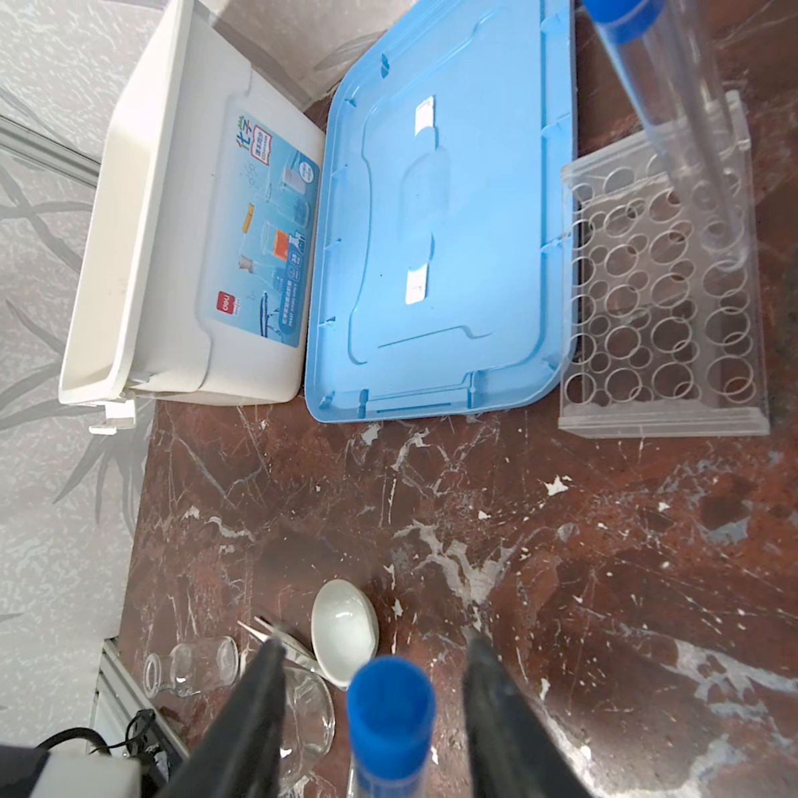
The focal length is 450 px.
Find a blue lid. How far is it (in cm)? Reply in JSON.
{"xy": [391, 688], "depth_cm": 8.5}
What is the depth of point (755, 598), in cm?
18.6
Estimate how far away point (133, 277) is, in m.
0.323
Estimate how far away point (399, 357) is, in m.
0.351
